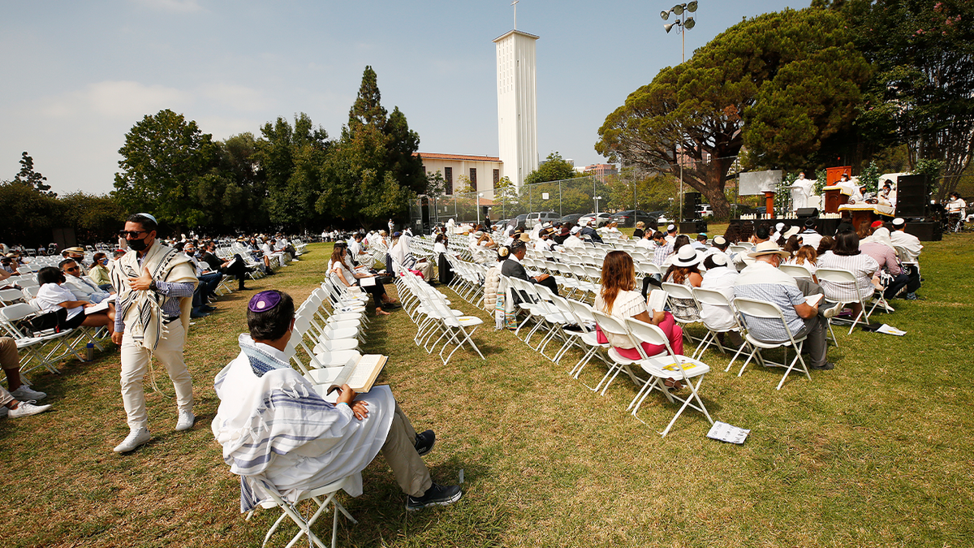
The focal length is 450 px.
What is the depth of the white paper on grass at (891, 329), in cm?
508.6
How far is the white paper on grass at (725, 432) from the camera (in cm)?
319.1
